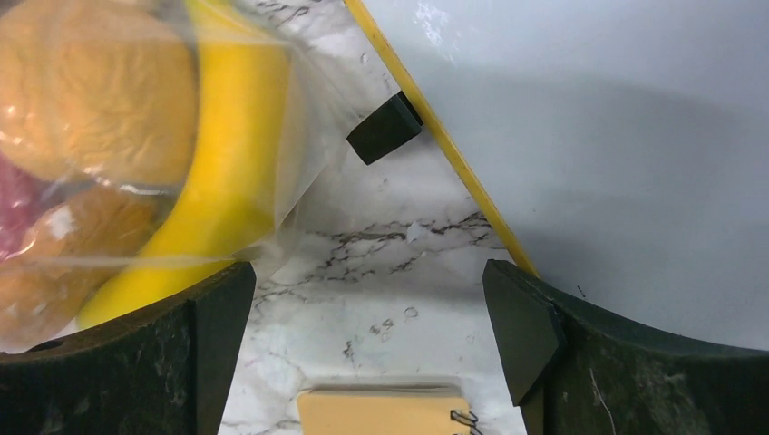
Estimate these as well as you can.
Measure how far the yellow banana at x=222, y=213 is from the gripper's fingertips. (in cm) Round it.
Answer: 6 cm.
